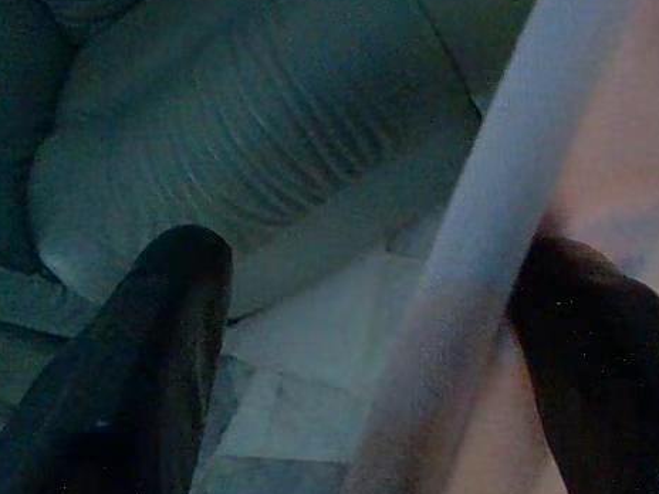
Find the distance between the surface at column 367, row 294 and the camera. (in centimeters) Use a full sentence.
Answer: Relative to the camera, the surface at column 367, row 294 sits at a depth of 91.7 centimeters.
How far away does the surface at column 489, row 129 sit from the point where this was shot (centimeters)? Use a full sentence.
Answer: From the viewpoint of this photo, the surface at column 489, row 129 is 7.4 centimeters away.
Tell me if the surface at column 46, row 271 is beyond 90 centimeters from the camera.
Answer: no
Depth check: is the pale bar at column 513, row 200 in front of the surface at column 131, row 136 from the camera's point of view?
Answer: yes
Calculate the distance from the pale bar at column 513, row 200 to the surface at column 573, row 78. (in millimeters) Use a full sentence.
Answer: The surface at column 573, row 78 lies at a distance from the pale bar at column 513, row 200 of about 18 millimeters.
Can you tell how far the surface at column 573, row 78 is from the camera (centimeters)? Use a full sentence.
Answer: Looking through the camera, the surface at column 573, row 78 is about 7.3 centimeters away.
